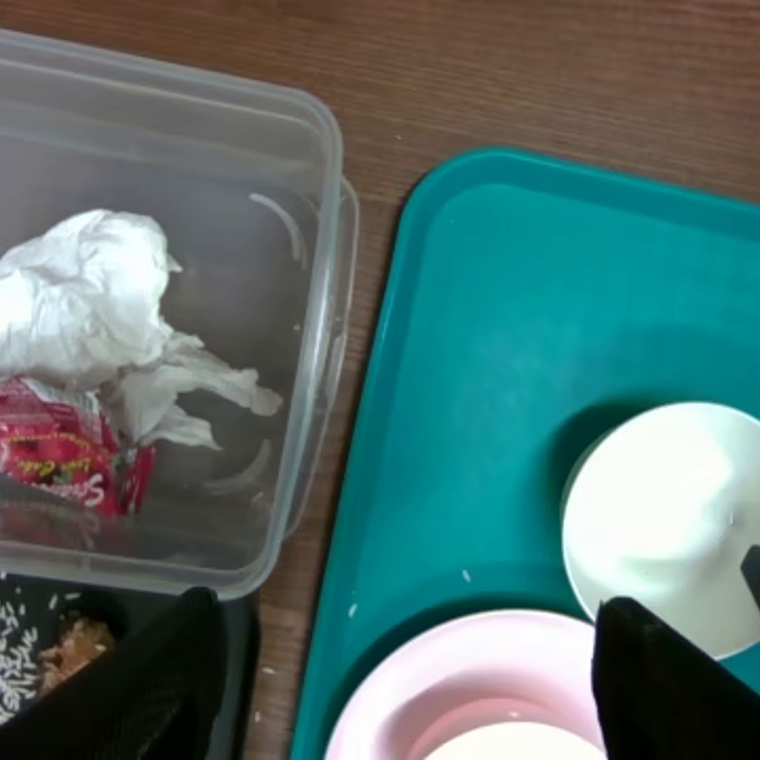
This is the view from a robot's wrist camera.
Q: How far forward until the jaws are level with the teal tray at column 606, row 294?
A. 26.7 cm B. 14.0 cm
A: A. 26.7 cm
Q: Is the gripper going to be short of the red wrapper even after moving 10 cm in the direction it points?
A. Yes B. No
A: A. Yes
Q: For alignment with the teal tray, what lateral step should the arm take?
A. left 10.0 cm B. right 10.0 cm
A: B. right 10.0 cm
